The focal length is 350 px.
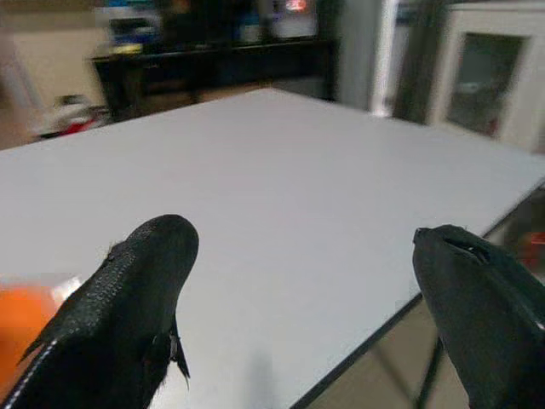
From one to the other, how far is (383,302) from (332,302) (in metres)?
0.039

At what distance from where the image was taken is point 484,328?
0.071 m

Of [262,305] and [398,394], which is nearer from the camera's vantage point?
[262,305]

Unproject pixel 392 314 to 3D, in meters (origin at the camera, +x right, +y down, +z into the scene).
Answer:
(0.086, 0.079, 0.255)

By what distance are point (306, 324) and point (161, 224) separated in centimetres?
18.5

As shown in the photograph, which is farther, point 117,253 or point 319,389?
point 319,389

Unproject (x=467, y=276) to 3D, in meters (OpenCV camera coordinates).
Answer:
(0.042, 0.016, 0.077)

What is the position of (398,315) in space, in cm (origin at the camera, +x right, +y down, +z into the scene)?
(9.1, 8.1, 25.7)

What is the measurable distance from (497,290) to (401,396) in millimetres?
940

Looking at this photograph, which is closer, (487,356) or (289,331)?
(487,356)

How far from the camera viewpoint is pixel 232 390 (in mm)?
209

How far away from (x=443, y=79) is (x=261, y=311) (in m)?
1.165

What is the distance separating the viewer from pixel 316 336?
0.790ft

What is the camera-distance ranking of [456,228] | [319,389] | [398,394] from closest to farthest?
[456,228] < [319,389] < [398,394]

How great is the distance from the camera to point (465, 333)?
76 millimetres

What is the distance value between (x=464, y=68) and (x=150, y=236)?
1.266 m

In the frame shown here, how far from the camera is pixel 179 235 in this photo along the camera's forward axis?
0.301 feet

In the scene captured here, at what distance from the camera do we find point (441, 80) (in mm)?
1154

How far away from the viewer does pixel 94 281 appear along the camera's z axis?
0.066 metres

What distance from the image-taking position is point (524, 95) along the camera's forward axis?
2.995 ft

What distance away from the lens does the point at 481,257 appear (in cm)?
7.6

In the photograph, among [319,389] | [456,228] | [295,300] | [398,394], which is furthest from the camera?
[398,394]

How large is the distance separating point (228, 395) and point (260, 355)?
3.2 cm
